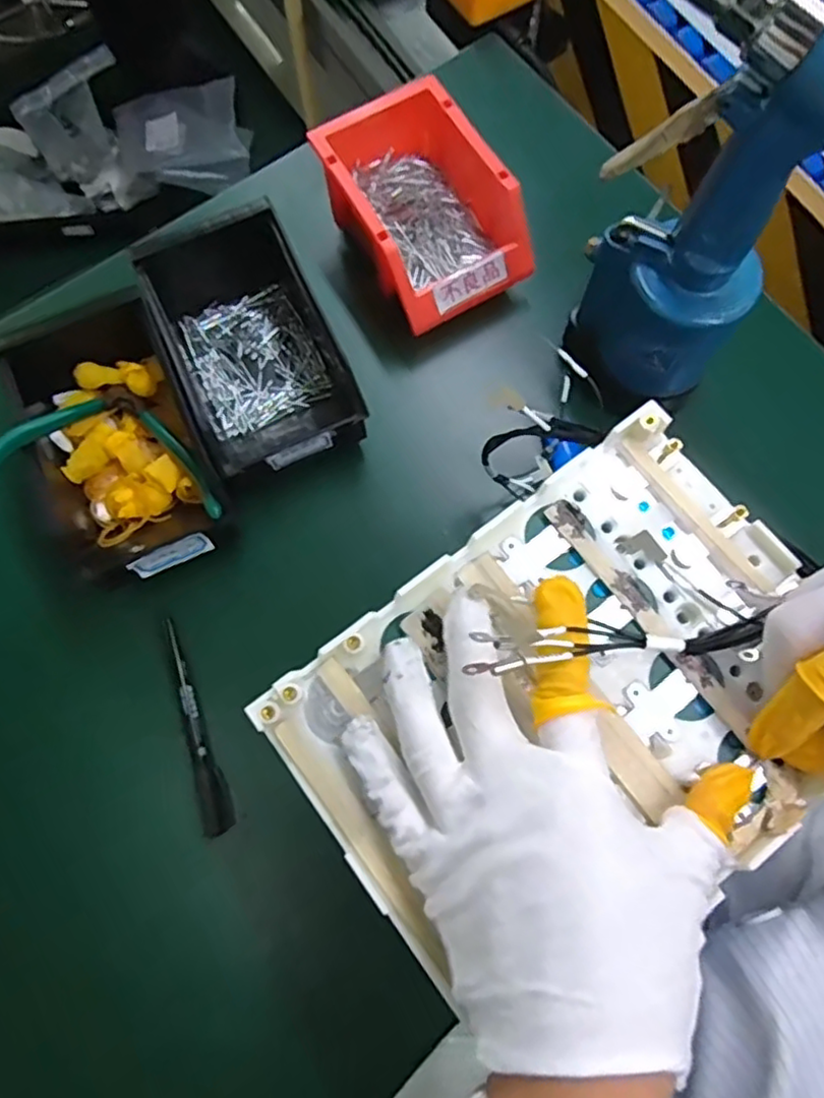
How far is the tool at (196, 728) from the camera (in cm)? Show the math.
Edge pixels: (172, 620), (221, 836)
Physical size across the view ~ 14.4 cm
Size in pixels = sqrt((221 - 172)**2 + (836 - 620)**2) = 221 px
Focal length ~ 660 px
Distance from the camera = focal length * physical size / size in pixels = 660 * 14.4 / 221 = 43.0 cm
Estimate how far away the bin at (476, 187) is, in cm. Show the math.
Edge pixels: (373, 101), (481, 304)
Physical size across the view ~ 17.0 cm
Size in pixels = sqrt((481 - 373)**2 + (304 - 101)**2) = 230 px
Distance from the camera = focal length * physical size / size in pixels = 660 * 17.0 / 230 = 48.8 cm
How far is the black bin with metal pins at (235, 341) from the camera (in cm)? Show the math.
Edge pixels: (200, 229), (297, 462)
Physical size across the view ~ 17.9 cm
Size in pixels = sqrt((297 - 200)**2 + (462 - 229)**2) = 252 px
Distance from the camera = focal length * physical size / size in pixels = 660 * 17.9 / 252 = 46.9 cm
